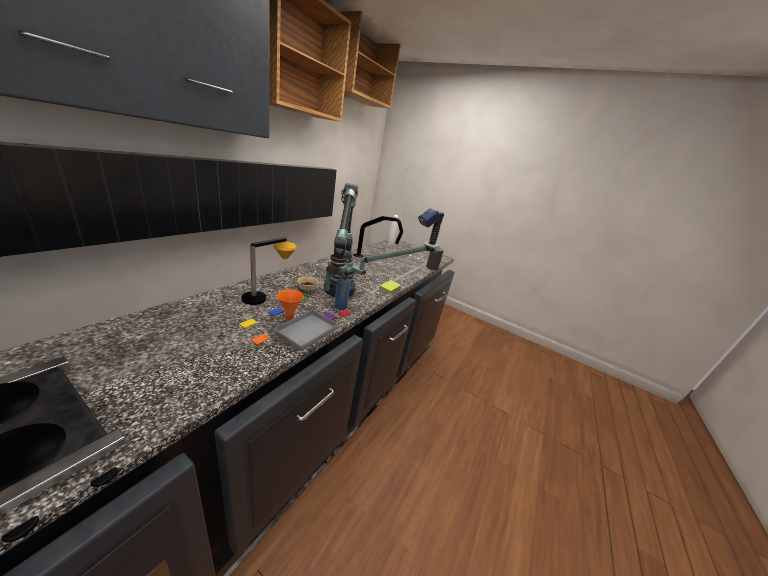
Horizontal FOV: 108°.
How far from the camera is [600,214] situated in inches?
106.98

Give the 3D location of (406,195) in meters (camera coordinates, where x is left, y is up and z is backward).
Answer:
(-0.300, 1.232, -3.726)

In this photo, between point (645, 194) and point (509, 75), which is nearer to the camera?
point (645, 194)

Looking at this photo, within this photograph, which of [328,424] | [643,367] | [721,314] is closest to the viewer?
[328,424]

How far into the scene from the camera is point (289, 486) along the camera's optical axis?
1.285 metres

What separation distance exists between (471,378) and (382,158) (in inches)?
116.08

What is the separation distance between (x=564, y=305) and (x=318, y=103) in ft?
10.700

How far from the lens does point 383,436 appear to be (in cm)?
187.9

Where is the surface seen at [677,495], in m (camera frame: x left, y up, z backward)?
(-1.976, -1.397, -1.884)

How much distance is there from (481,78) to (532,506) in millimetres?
3693

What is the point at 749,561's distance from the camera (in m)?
1.597

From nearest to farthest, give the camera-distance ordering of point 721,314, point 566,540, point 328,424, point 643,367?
point 328,424 < point 566,540 < point 721,314 < point 643,367

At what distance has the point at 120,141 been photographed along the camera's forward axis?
163.1 cm

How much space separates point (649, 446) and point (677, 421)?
0.645m

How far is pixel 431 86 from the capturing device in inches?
125.35

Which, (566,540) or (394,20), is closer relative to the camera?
(566,540)

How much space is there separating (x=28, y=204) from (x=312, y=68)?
6.755 feet

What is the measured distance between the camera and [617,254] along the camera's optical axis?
8.978 feet

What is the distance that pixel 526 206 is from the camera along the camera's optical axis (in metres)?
3.028

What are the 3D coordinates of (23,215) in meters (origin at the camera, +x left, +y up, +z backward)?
(1.672, 0.336, -1.297)

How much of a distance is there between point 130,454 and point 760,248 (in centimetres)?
402.6

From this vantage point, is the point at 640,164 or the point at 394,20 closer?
the point at 394,20

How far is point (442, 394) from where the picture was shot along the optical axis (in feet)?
7.593
